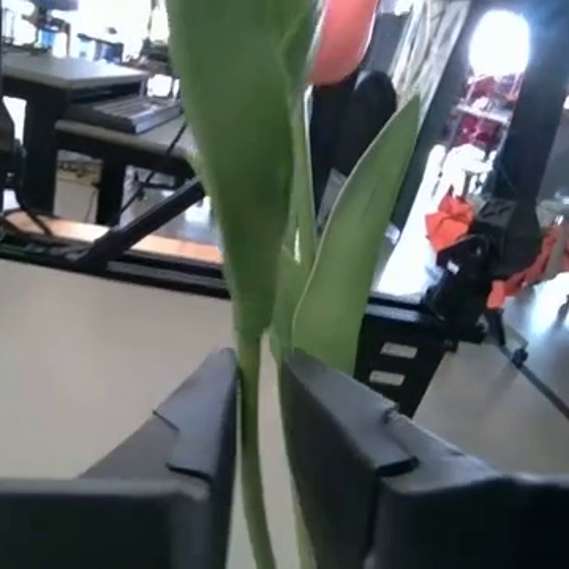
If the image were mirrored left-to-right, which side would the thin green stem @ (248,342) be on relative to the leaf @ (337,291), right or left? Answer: Right.
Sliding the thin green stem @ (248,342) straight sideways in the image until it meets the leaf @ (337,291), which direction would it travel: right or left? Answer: Right.
